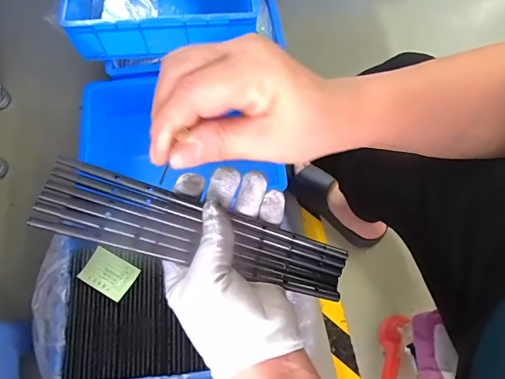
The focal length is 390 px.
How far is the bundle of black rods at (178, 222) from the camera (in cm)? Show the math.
Endpoints: (41, 190), (343, 270)
Physical span ~ 22.6 cm
Span in pixels = sqrt((343 - 41)**2 + (270 - 190)**2) = 312 px
Depth = focal length * physical span / span in pixels = 390 * 22.6 / 312 = 28.2 cm
